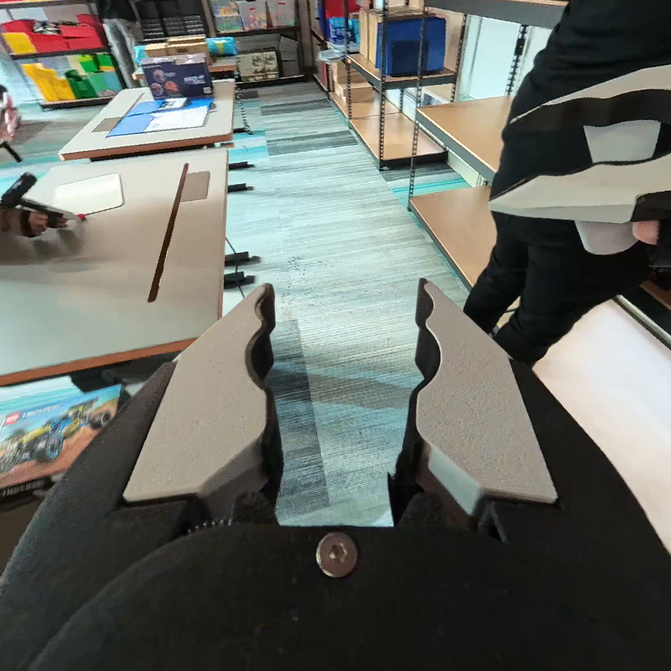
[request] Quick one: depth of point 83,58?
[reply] 4539 millimetres
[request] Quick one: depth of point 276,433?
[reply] 79 millimetres
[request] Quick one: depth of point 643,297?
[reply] 862 millimetres
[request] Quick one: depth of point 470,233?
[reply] 2050 millimetres
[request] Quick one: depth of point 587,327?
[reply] 1511 millimetres
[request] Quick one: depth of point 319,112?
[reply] 4170 millimetres
